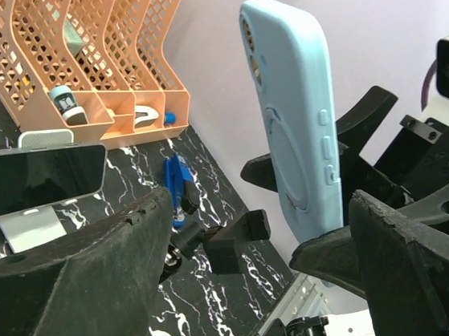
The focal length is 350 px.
What's the lateral misalignment of the phone located at (x=31, y=178) relative to the jaws? No need to be exact. Answer: Left 260 millimetres
Operator question: is the small white stand located at (x=31, y=228) on the right of the gripper? Answer: No
In the approach direction, what's the distance between the fingertips and the phone located at (x=31, y=178)? No need to be exact. Answer: 145 millimetres
how much further does the gripper need to advance to be level with the small white stand located at (x=31, y=228)
No need to be exact. Answer: 127 millimetres
